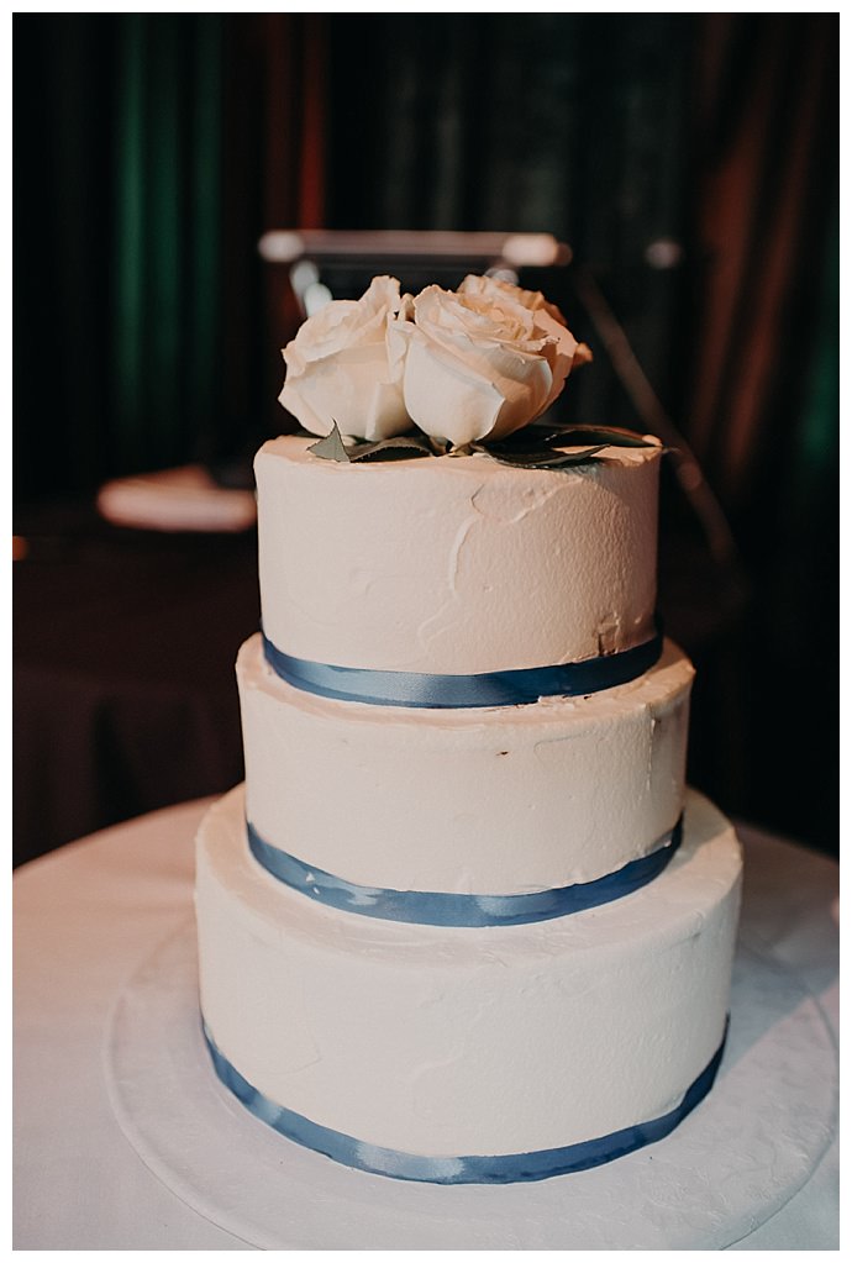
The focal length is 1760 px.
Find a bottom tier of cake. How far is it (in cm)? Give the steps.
Pixel: (469, 1014)
Endpoints: (204, 1014), (724, 1014)
Size in pixels = 724 - 204 = 520 px
Physical size ≈ 23.9 cm
Depth = focal length · physical size / size in pixels = 1760 · 23.9 / 520 = 80.9 cm
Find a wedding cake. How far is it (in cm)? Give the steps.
Pixel: (462, 771)
Endpoints: (436, 290), (480, 1182)
Size in pixels = √((480 - 436)² + (1182 - 290)²) = 893 px
Physical size ≈ 40.6 cm
Depth = focal length · physical size / size in pixels = 1760 · 40.6 / 893 = 80.0 cm
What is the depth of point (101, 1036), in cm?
90.5
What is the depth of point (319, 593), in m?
0.80
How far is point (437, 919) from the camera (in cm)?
80.3
